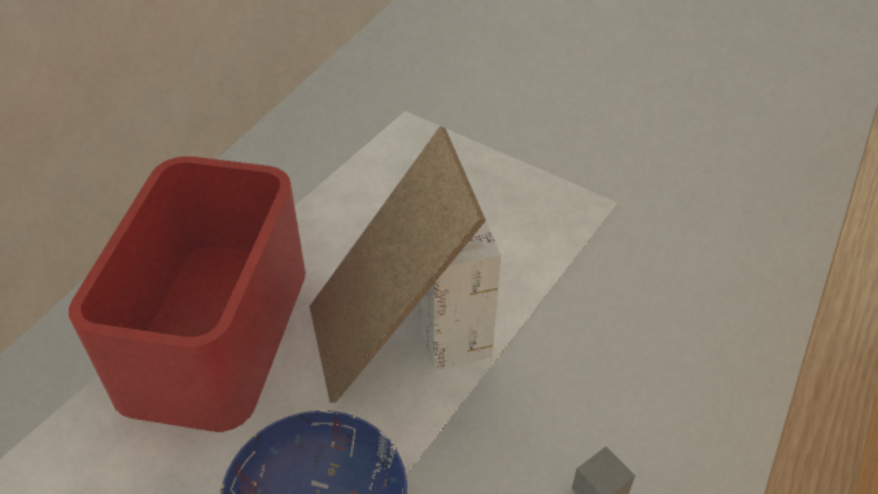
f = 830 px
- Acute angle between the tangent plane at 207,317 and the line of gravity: 90°
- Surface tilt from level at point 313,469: 31°
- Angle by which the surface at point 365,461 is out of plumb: 46°
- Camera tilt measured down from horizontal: 47°
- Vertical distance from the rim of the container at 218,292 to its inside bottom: 0.10 metres
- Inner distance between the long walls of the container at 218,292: 0.10 metres
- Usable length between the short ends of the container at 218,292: 0.16 metres
